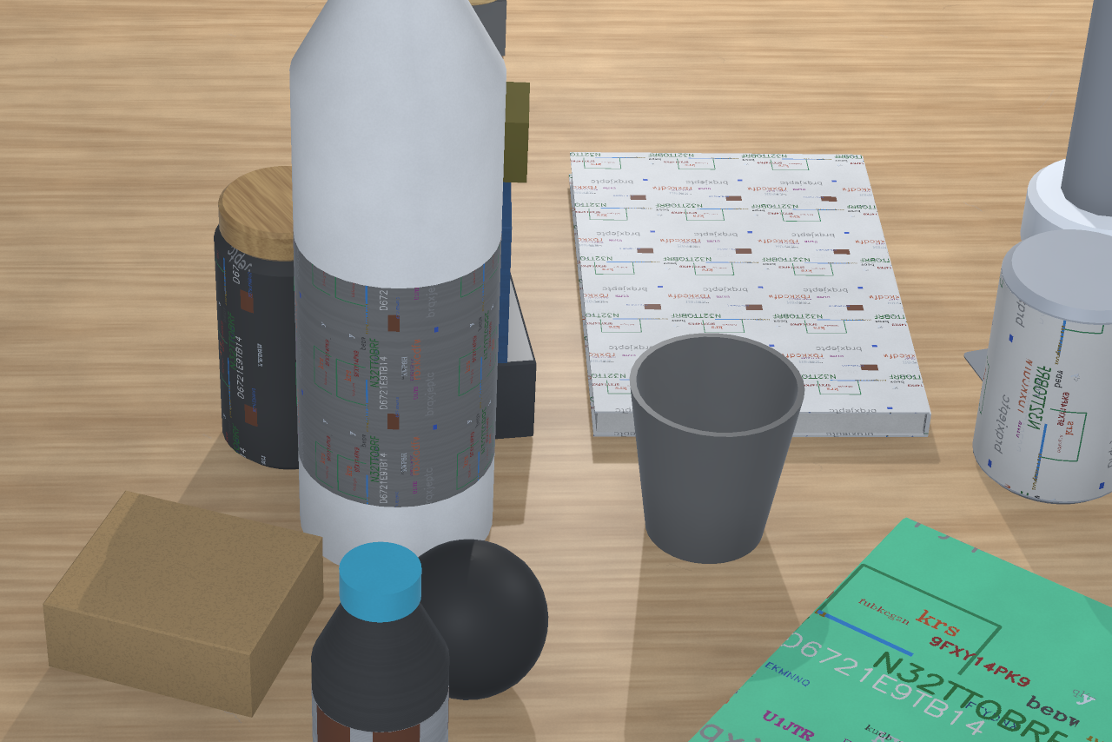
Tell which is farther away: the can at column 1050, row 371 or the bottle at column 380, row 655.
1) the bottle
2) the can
2
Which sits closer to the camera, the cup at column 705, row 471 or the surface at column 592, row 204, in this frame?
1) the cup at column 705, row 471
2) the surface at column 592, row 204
1
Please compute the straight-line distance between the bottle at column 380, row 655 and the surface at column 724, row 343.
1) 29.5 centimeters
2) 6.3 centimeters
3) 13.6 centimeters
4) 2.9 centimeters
1
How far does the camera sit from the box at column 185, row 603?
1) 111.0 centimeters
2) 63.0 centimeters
1
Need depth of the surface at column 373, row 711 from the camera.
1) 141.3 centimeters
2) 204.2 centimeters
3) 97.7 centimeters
3
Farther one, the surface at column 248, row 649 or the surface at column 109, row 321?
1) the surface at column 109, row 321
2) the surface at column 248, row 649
1
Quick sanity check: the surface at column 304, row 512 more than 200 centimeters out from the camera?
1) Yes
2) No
2
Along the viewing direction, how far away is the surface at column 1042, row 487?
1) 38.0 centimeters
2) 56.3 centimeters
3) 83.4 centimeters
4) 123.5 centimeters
4
